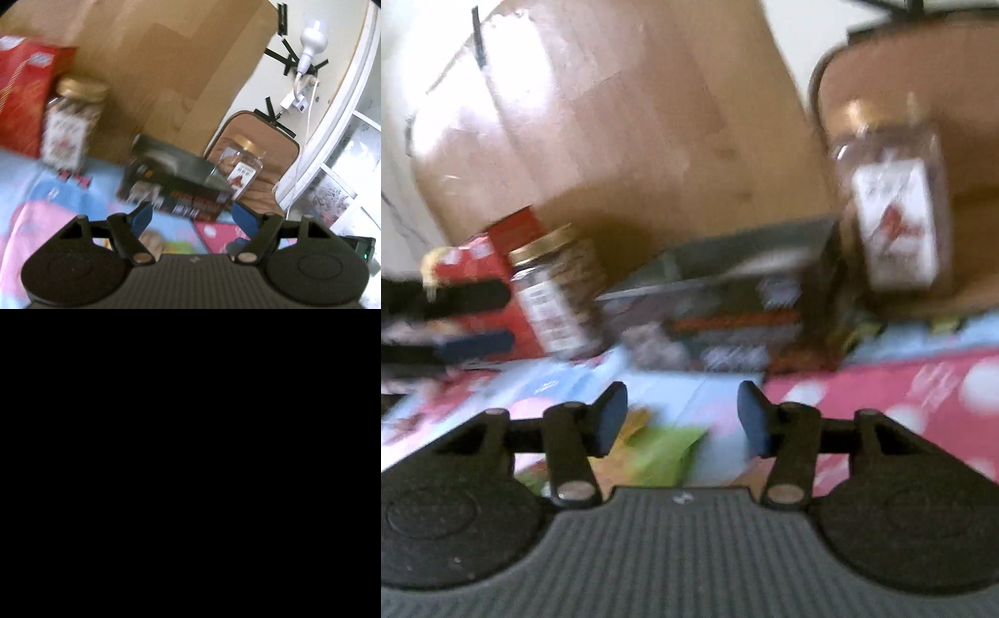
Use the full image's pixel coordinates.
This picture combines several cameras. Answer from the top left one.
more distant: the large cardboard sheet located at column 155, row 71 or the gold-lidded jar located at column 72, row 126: large cardboard sheet
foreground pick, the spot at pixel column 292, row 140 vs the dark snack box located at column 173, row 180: dark snack box located at column 173, row 180
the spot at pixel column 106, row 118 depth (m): 0.351
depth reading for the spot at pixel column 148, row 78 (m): 0.335
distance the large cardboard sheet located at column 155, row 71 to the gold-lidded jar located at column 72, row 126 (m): 0.207
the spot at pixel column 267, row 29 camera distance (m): 0.323
